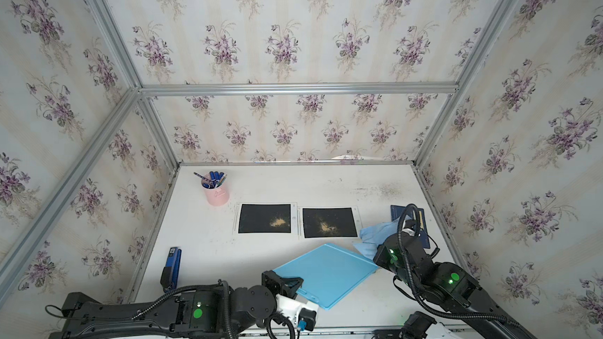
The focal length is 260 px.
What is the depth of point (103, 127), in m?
0.784
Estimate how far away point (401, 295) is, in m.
0.604
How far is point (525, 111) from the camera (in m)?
0.743
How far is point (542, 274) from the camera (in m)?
0.697
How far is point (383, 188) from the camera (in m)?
1.147
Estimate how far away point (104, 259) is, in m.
0.807
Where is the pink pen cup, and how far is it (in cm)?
(218, 196), 101.9 cm
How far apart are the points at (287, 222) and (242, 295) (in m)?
0.587
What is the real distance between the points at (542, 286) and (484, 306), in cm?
41.1
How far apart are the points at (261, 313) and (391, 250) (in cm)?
30.1
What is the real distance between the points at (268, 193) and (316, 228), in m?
0.264
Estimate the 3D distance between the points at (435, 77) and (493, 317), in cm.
84.5
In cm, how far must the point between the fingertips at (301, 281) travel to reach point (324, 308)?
10.7
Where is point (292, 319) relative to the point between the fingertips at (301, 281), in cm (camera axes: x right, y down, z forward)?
-2.4, 2.7, -12.8
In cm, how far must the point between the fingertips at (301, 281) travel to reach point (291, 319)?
13.3
